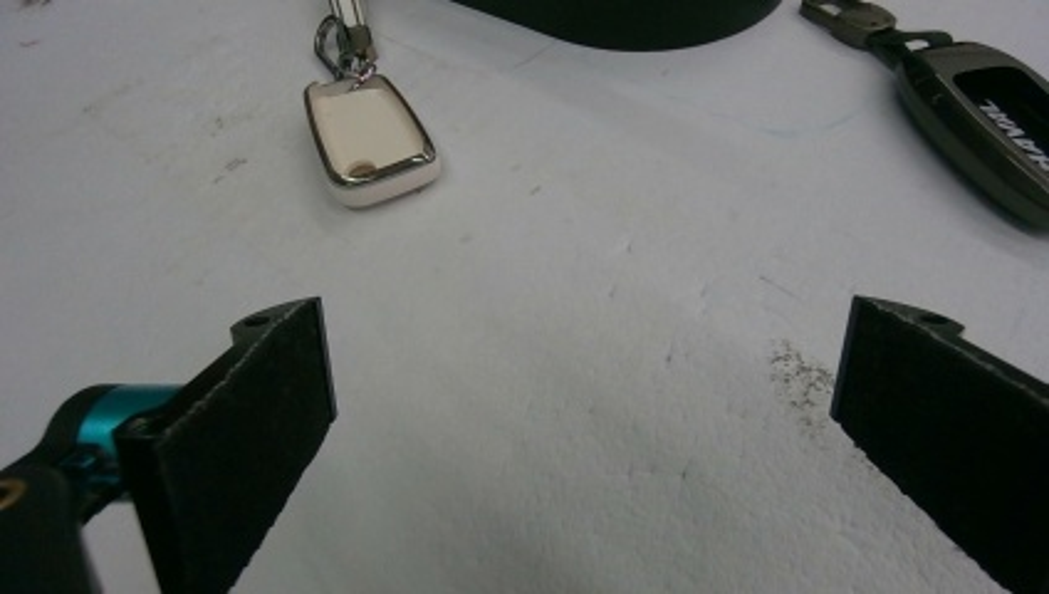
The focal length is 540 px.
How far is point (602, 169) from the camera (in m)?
0.204
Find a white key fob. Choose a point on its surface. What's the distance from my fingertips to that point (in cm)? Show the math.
Where the fingertips would meet: at (566, 327), depth: about 11.2 cm
White key fob: at (377, 149), depth: about 20.5 cm
Ahead = object depth - fingertip depth = 20.5 - 11.2 = 9.3 cm
Right of the fingertips: about -6.5 cm
Down from the fingertips: about -6.2 cm
Total distance = sqrt(ahead^2 + right^2 + down^2) = sqrt(9.3^2 + (-6.5)^2 + (-6.2)^2) = 12.9 cm
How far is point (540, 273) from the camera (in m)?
0.179
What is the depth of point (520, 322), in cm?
16.8
